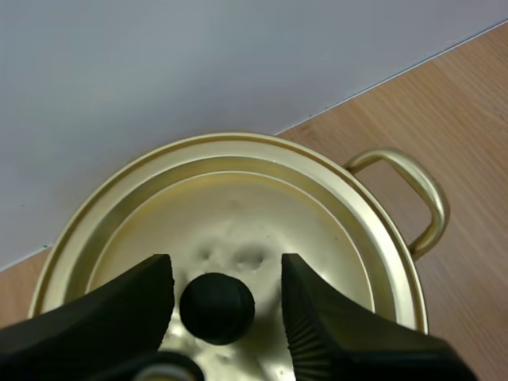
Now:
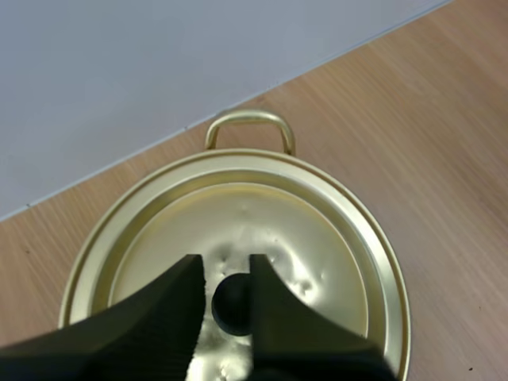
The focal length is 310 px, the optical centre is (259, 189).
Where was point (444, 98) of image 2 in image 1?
out of view
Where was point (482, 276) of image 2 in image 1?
out of view
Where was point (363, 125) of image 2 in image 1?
[427, 160]
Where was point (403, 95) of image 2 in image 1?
[477, 124]
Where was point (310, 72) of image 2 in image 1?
[364, 95]
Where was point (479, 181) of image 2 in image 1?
out of view
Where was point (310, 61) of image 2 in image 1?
[364, 82]
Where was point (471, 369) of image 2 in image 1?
out of view
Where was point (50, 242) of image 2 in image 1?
hidden
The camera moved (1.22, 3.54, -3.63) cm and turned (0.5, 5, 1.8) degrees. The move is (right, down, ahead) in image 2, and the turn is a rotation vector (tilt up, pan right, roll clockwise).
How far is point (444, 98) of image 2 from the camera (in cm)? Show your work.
Same point in image 1: out of view, so can't triangulate
Depth: about 29.6 cm
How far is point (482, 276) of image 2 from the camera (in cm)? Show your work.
Same point in image 1: out of view, so can't triangulate
Depth: about 23.7 cm
